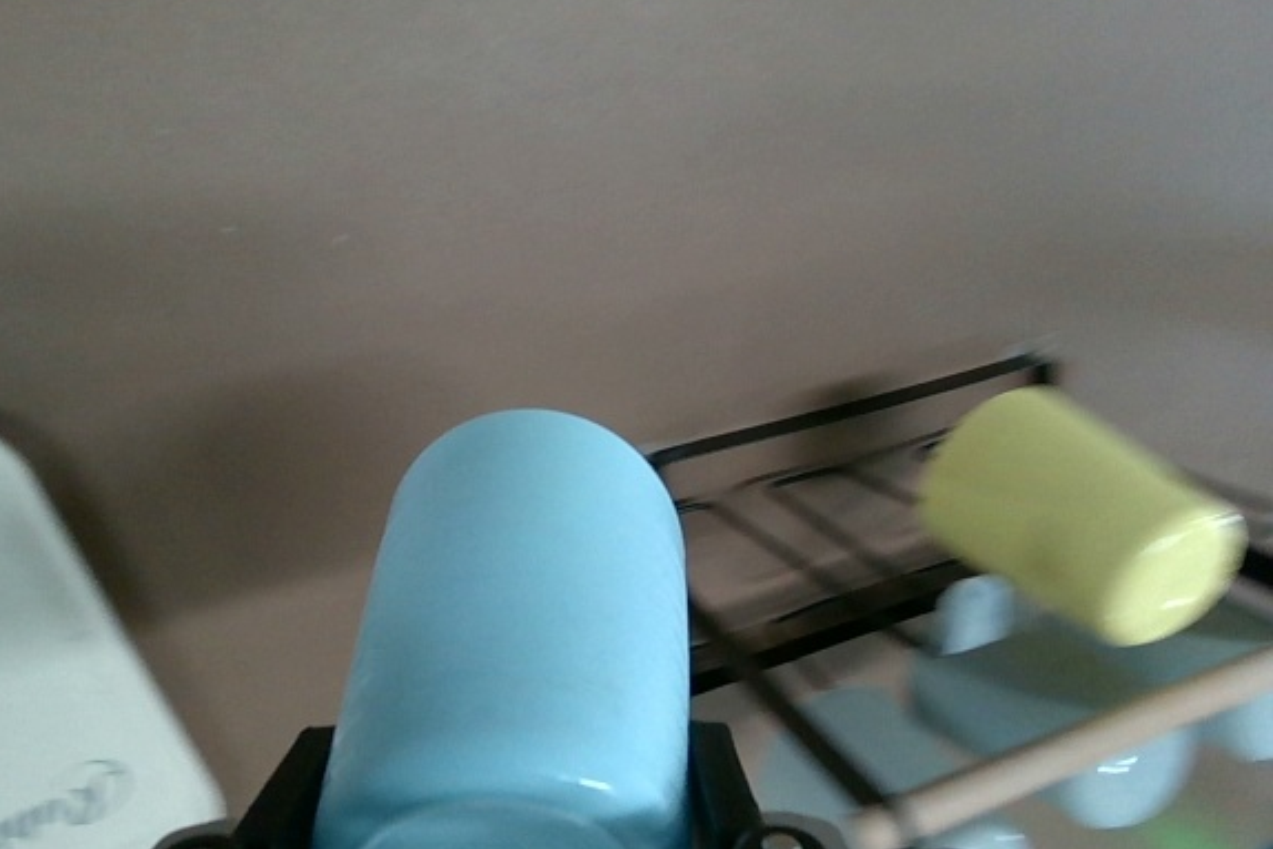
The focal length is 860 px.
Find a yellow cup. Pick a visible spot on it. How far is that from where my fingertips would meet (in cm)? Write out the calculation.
Where the fingertips would meet: at (516, 762), depth ≈ 16.4 cm
Yellow cup: at (1039, 495), depth ≈ 31.4 cm
Forward = object depth − fingertip depth = 31.4 − 16.4 = 15.0 cm
Right of the fingertips ≈ 18.2 cm
Down from the fingertips ≈ -4.1 cm
Straight-line distance = √(forward² + right² + down²) = √(15.0² + 18.2² + (-4.1)²) = 23.9 cm
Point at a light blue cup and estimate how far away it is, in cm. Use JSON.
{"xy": [502, 816], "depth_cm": 11.4}
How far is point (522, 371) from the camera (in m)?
0.357
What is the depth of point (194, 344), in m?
0.311
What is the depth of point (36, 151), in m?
0.277
